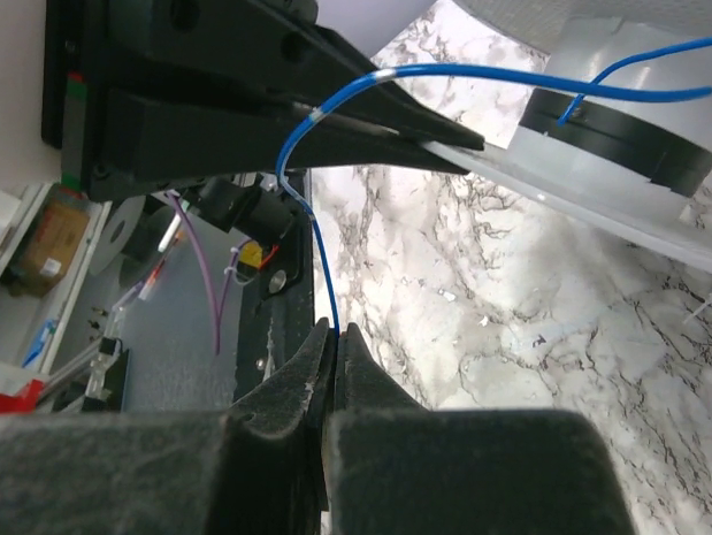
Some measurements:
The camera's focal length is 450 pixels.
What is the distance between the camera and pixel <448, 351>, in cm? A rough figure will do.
The depth is 35 cm.
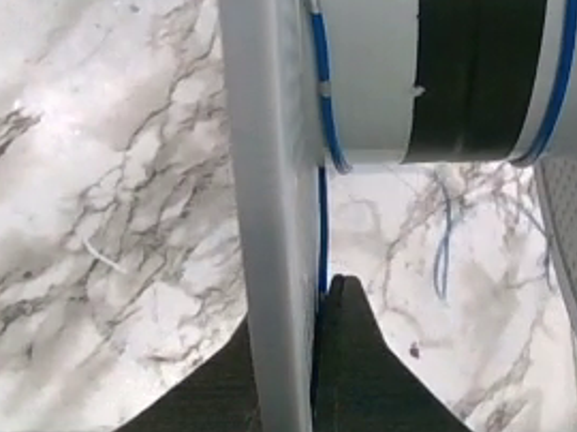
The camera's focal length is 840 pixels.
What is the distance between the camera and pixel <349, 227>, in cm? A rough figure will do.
The depth is 50 cm.
